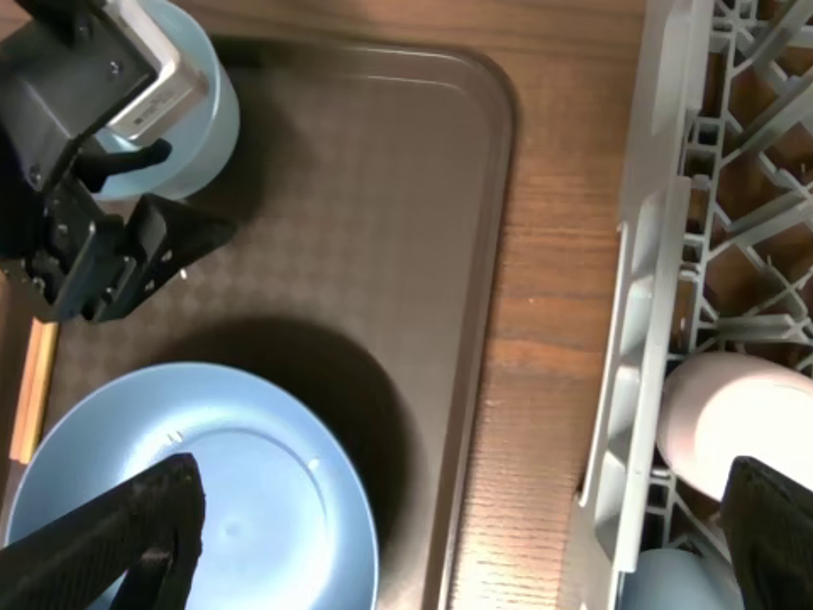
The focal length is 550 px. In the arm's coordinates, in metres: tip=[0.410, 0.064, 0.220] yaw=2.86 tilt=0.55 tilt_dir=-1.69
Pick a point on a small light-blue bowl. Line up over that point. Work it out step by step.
Small light-blue bowl: at (290, 543)
Where the gripper would land: (508, 407)
Gap right in the picture ≈ -0.127 m
Gap up in the picture ≈ -0.082 m
Picture right, in the arm's axes = (cos(yaw), sin(yaw)) = (cos(2.86), sin(2.86)) = (-0.961, 0.278)
Picture up, in the arm's axes = (-sin(yaw), cos(yaw)) = (-0.278, -0.961)
Move = gap right · picture right + gap up · picture up = -0.127 · (-0.961, 0.278) + (-0.082) · (-0.278, -0.961) = (0.145, 0.043) m
New position = tip + move = (0.410, 0.064) + (0.145, 0.043) = (0.555, 0.107) m
Length of the move = √(0.145² + 0.043²) = 0.151 m
Lined up already (within 0.02 m)? 0.151 ≥ 0.02, so no
